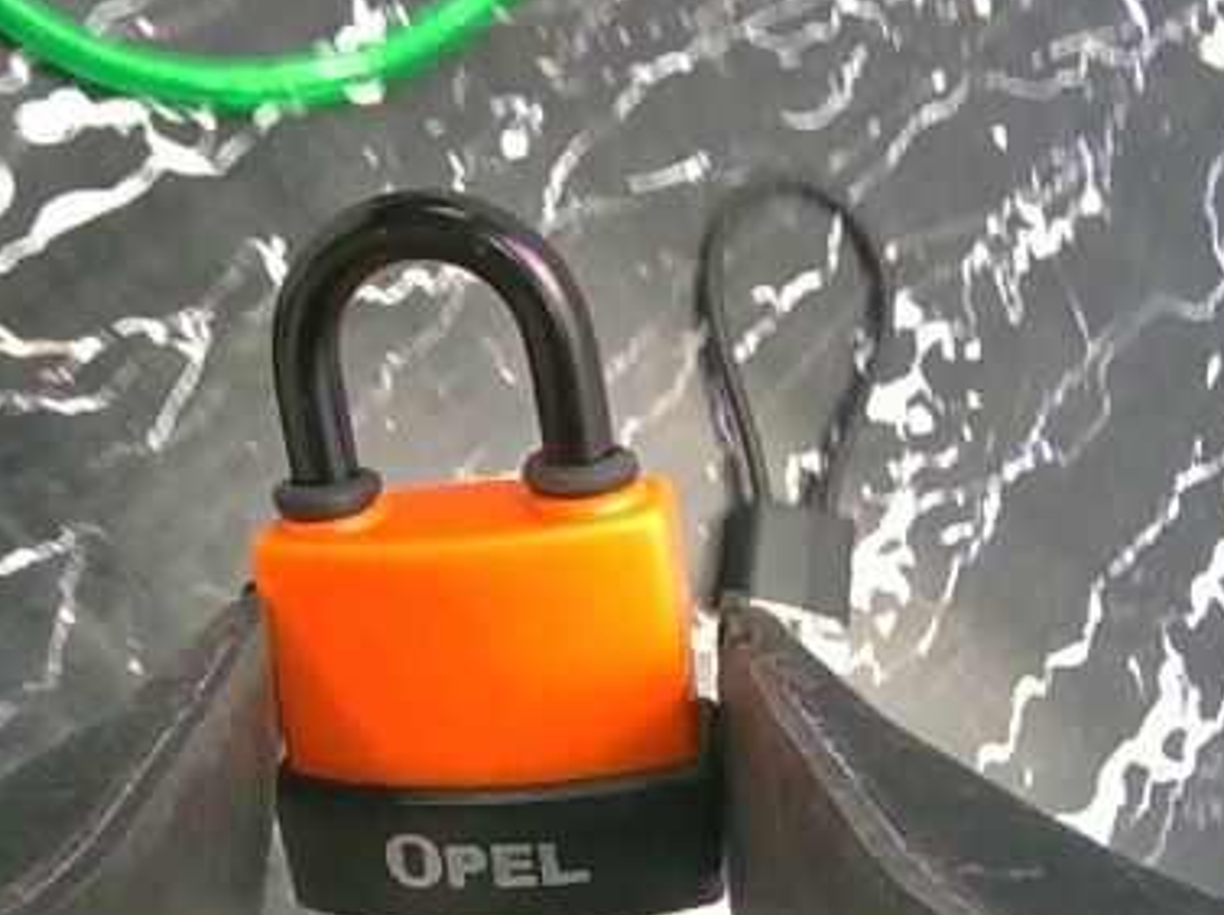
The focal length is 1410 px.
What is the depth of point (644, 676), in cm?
13.3
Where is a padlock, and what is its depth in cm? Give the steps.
Position in the image: (491, 715)
Endpoints: (254, 583), (681, 540)
Size in the image = √((681 - 254)² + (583 - 540)²) = 429 px
Physical size ≈ 4.1 cm
Depth = focal length × physical size / size in the image = 1410 × 4.1 / 429 = 13.5 cm
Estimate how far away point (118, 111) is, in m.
0.398
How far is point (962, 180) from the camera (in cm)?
45.1
